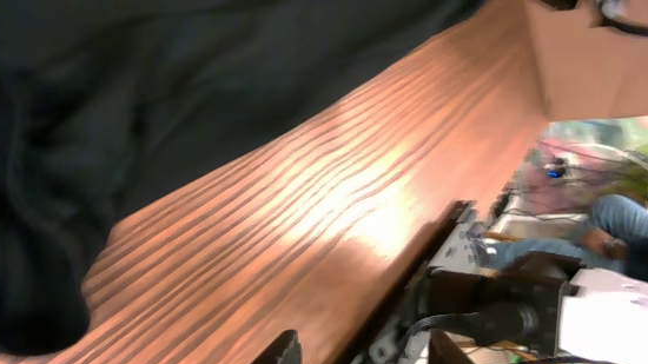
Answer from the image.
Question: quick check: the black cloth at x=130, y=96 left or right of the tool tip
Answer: left

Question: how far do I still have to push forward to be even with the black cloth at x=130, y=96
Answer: about 164mm

